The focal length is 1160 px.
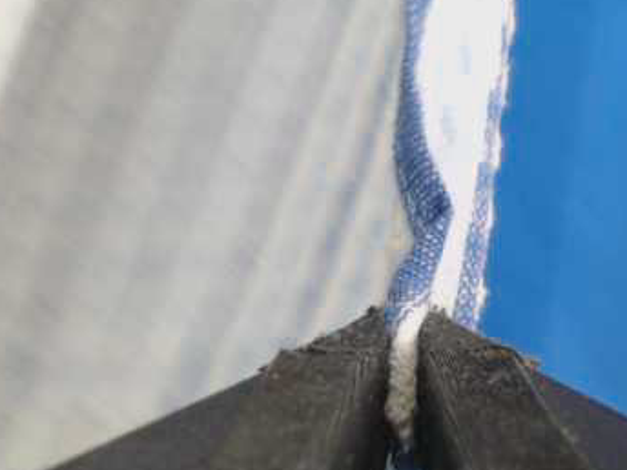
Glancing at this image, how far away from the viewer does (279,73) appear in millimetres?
312

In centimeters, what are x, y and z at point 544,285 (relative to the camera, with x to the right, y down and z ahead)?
(5.8, 1.2, 28.8)

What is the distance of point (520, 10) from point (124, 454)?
248 millimetres

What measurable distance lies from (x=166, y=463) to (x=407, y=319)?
0.052 m

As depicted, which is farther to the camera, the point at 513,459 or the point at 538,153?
the point at 538,153

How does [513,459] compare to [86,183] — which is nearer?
[513,459]

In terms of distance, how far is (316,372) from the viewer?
4.71 inches

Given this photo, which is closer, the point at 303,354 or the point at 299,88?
the point at 303,354

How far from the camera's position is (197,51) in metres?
0.314

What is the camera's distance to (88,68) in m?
0.312

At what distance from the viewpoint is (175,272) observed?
29.0cm

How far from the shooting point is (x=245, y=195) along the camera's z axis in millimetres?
299

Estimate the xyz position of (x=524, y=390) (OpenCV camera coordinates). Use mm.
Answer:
(22, 16, 118)

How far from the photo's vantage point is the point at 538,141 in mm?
306

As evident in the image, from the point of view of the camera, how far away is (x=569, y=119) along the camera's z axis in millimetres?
309

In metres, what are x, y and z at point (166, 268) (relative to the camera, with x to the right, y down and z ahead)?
(-0.036, 0.008, 0.290)

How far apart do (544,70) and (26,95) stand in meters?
0.137

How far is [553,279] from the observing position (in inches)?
11.36

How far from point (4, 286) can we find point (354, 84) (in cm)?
10.3

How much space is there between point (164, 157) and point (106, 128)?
17 millimetres

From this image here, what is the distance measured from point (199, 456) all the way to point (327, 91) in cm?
21.8
